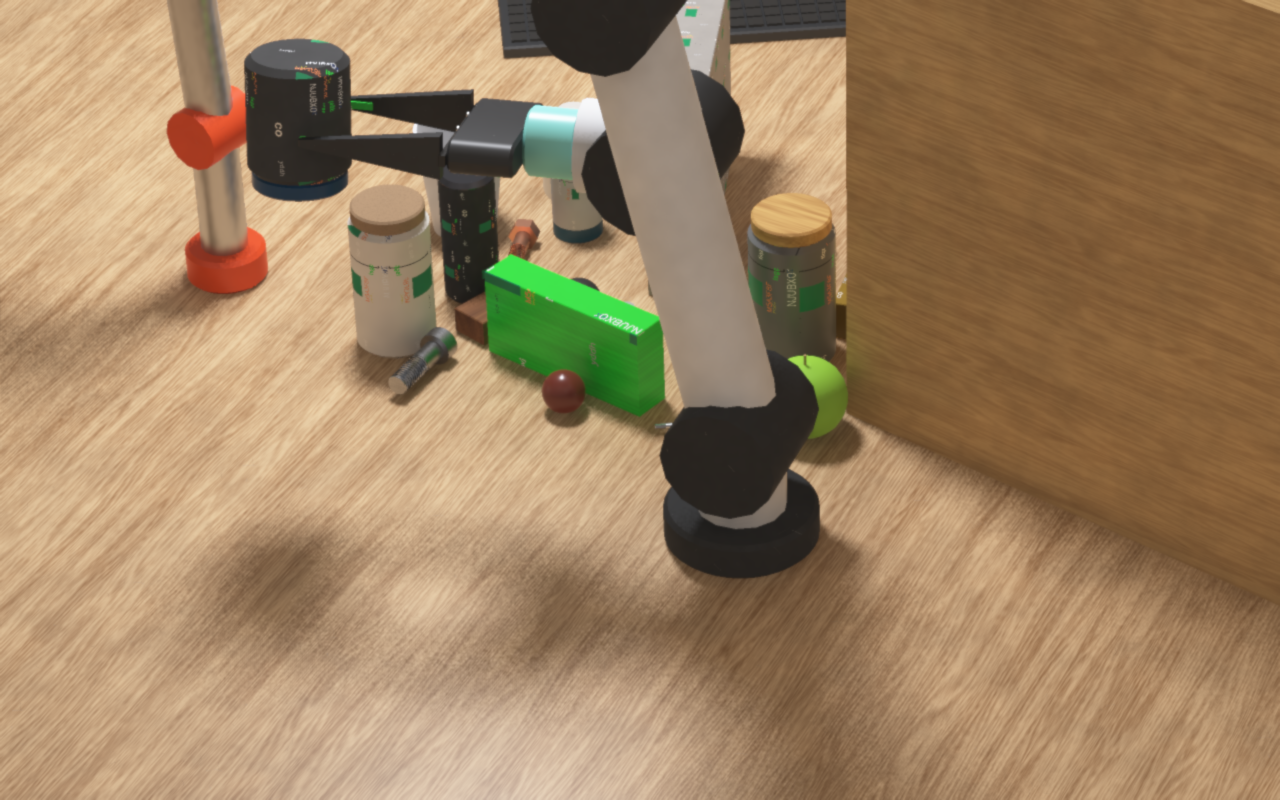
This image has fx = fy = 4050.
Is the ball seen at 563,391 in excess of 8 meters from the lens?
no

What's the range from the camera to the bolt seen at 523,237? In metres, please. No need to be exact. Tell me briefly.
About 3.9 meters.

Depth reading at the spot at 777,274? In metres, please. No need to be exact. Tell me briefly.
About 3.6 meters.

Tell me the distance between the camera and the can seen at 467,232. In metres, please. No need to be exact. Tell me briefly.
About 3.8 meters from the camera.

